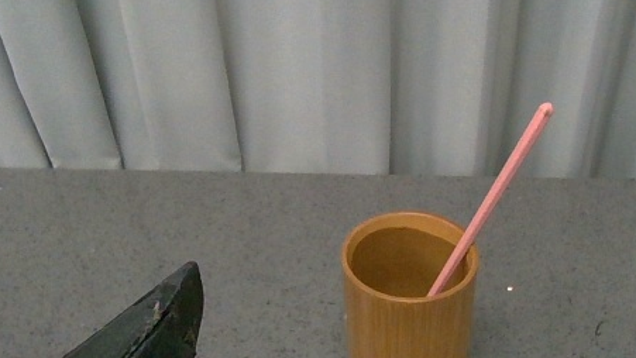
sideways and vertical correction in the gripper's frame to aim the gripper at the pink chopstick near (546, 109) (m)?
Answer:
Go 0.079m to the right and 0.056m down.
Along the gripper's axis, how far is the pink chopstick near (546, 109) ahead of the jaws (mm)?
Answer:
Still 186mm.
